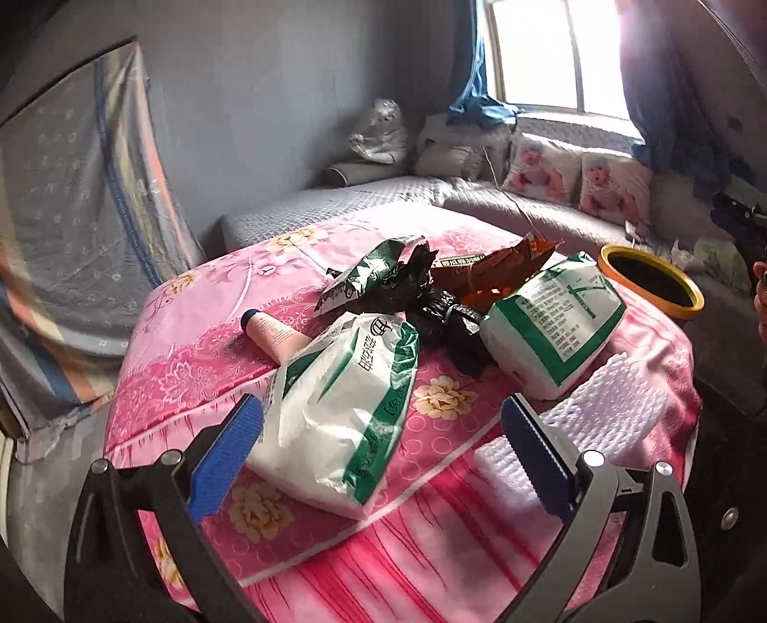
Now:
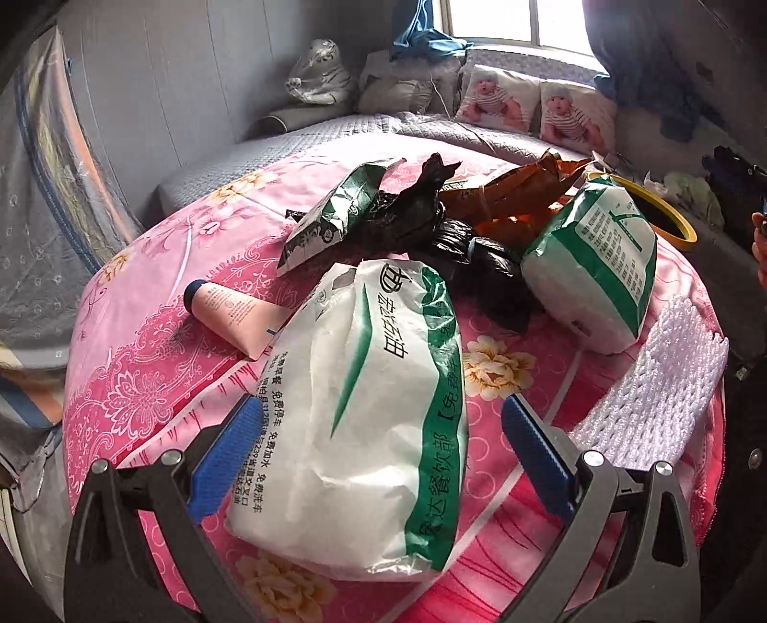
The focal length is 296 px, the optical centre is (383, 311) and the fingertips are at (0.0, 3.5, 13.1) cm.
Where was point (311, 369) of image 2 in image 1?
[314, 366]
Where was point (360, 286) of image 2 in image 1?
[355, 328]
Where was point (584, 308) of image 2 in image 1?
[517, 362]
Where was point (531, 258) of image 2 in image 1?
[482, 322]
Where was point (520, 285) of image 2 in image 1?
[479, 342]
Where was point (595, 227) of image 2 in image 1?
[538, 299]
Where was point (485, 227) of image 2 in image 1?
[474, 297]
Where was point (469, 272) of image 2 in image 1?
[444, 330]
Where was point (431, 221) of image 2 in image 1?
[415, 291]
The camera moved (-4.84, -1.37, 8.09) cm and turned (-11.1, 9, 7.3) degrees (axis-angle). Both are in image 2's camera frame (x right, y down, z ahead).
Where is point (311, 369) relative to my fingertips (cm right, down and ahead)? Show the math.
In image 1: (314, 366)
Lens distortion: small
Without the rotation = (314, 366) rotated by (11.1, -9, -7.3) degrees = (269, 321)
Parallax in y = 321 - 369 = -48 px
Pixels from centre = 321 - 311 = 10 px
Depth = (focal length * move down - pixels from centre * move ahead) / parallax = (296 * (-1.37) - 10 * 8.09) / (-48) = (-405.52 - 80.9) / (-48) = -486.42 / (-48) = 10.1 cm
Right of the camera = (x - centre x) * depth / focal length = (311 - 383) * 10.1 / 296 = -2.5 cm
Down from the camera = (y - centre y) * depth / focal length = (369 - 311) * 10.1 / 296 = 2.0 cm
Offset = (right, down, depth) - fingertips = (-2.5, 2.0, 10.1) - (0.0, 3.5, 13.1) = (-2.5, -1.5, -3.0) cm
Between the fingers? no
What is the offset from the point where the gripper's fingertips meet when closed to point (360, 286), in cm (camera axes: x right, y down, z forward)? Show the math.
In image 1: (355, 328)
Lens distortion: small
Without the rotation = (355, 328) rotated by (11.1, -9, -7.3) degrees = (305, 277)
Parallax in x = 305 - 360 = -55 px
Pixels from centre = 305 - 383 = -78 px
Depth = (focal length * move right - pixels from centre * move ahead) / parallax = (296 * (-4.84) - (-78) * 8.09) / (-55) = (-1432.64 - (-631.02)) / (-55) = -801.62 / (-55) = 14.6 cm
Right of the camera = (x - centre x) * depth / focal length = (360 - 383) * 14.6 / 296 = -1.1 cm
Down from the camera = (y - centre y) * depth / focal length = (286 - 311) * 14.6 / 296 = -1.2 cm
Offset = (right, down, depth) - fingertips = (-1.1, -1.2, 14.6) - (0.0, 3.5, 13.1) = (-1.1, -4.7, 1.5) cm
Between the fingers? no
